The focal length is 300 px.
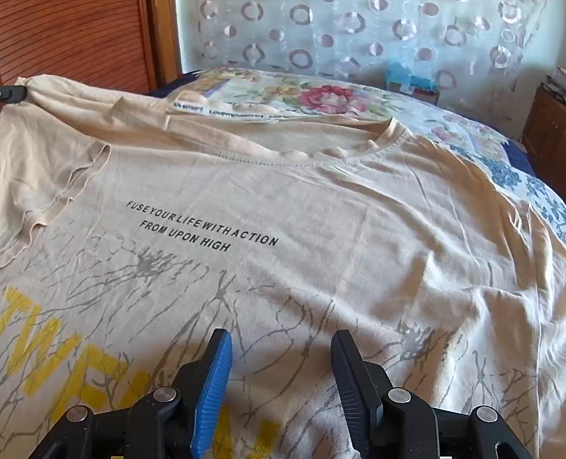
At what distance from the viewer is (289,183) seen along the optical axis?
0.660 feet

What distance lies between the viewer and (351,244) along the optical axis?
0.535 ft

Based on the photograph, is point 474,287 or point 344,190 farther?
point 344,190

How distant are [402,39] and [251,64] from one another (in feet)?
3.295

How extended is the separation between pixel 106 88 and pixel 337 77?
55.31 inches

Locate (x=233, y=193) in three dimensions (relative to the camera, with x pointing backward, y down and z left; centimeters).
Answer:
(-19.4, -2.4, 3.2)

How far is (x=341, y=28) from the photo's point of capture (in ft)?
5.047

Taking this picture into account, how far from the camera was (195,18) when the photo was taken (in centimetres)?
168.5

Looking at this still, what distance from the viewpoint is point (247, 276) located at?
147 millimetres

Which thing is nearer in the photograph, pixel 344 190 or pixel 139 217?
pixel 139 217

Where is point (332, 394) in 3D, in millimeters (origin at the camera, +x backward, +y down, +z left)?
(-105, 64, -20)

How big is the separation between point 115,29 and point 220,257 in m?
1.157

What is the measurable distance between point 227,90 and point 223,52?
1.101m

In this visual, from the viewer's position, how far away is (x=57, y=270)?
0.479ft

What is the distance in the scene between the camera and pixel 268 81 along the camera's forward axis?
116.5 cm

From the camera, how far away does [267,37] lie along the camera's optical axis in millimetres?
1701

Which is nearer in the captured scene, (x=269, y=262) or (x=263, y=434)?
(x=263, y=434)

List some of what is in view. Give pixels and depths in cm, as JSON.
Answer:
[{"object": "beige T-shirt", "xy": [337, 239], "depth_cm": 16.6}]
